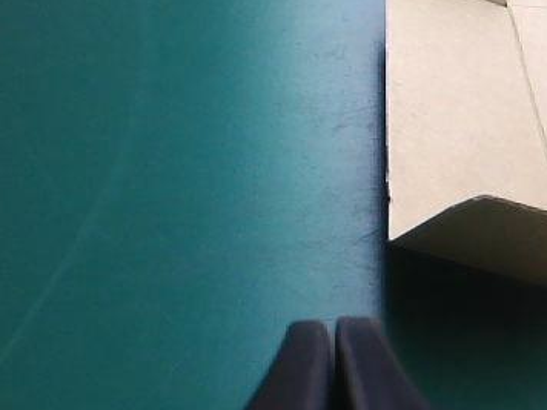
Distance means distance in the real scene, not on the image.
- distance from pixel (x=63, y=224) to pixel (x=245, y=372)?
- My estimate is 12.6 cm.
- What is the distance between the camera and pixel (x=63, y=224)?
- Roughly 38.1 cm from the viewpoint.
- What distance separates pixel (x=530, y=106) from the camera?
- About 45.4 cm.
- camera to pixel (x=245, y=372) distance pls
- I'd estimate 31.8 cm.
